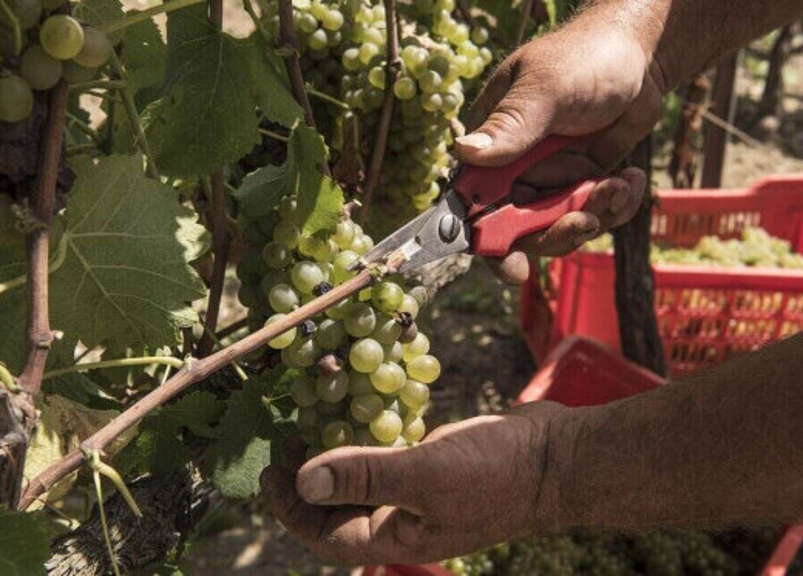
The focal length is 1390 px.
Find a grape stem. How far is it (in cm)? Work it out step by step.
Pixel: (189, 380)
Edge pixels: (19, 507), (371, 269)
Span in pixels = sqrt((371 - 19)**2 + (507 - 269)**2) = 425 px
Physical span ~ 18.9 cm
Distance = focal length * physical span / span in pixels = 1390 * 18.9 / 425 = 61.8 cm
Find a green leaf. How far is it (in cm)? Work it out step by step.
Pixel: (203, 98)
Edge pixels: (199, 173), (204, 6)
Span in pixels = sqrt((204 - 199)**2 + (173 - 6)**2) = 167 px
Physical span ~ 8.8 cm
Distance = focal length * physical span / span in pixels = 1390 * 8.8 / 167 = 73.2 cm
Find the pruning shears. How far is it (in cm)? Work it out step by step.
Pixel: (481, 213)
Edge pixels: (354, 266), (595, 182)
Span in pixels = sqrt((595 - 354)**2 + (266 - 182)**2) = 255 px
Physical span ~ 13.5 cm
Distance = focal length * physical span / span in pixels = 1390 * 13.5 / 255 = 73.6 cm
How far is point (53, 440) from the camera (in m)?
0.68
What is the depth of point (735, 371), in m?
0.67
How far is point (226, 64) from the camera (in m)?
0.73
